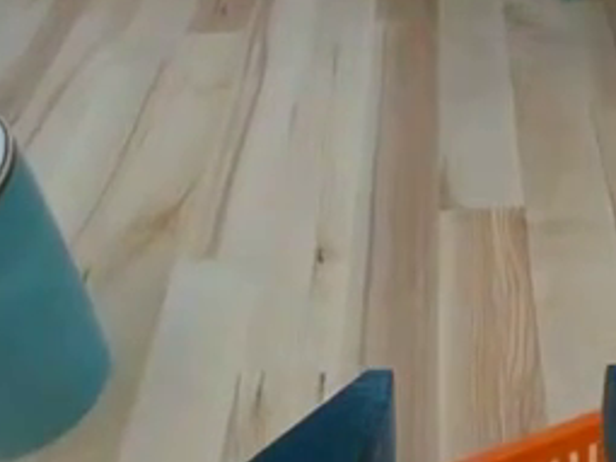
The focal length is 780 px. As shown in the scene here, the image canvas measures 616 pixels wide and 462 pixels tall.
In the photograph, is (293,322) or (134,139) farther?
(134,139)

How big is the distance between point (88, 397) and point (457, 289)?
6.54 inches

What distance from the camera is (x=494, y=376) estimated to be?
1.041 feet

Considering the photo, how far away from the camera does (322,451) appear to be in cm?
7.7

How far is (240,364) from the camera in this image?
0.349m

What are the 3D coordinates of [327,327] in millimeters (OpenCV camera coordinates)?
(10, 44, 353)

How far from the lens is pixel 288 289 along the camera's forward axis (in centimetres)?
37.5

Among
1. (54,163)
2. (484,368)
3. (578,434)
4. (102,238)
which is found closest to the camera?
(578,434)

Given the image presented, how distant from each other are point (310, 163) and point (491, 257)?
124mm

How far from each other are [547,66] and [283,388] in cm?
26.4

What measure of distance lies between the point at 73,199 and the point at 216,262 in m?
0.104

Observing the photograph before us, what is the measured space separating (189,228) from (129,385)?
0.318ft

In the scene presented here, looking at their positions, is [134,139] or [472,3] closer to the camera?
[134,139]

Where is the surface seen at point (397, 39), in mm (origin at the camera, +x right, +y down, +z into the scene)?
(60, -125, 517)

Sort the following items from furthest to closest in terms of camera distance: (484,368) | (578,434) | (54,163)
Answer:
(54,163) → (484,368) → (578,434)

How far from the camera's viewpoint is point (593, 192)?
1.260 feet

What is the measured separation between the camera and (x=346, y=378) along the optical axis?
0.331m

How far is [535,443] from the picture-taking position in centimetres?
23.2

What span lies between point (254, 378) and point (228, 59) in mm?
261

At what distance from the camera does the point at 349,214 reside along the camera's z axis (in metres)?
0.405

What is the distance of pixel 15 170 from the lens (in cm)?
28.6

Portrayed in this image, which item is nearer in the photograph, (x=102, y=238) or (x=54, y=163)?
(x=102, y=238)

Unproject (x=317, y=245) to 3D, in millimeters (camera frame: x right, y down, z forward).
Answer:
(6, 7, 393)
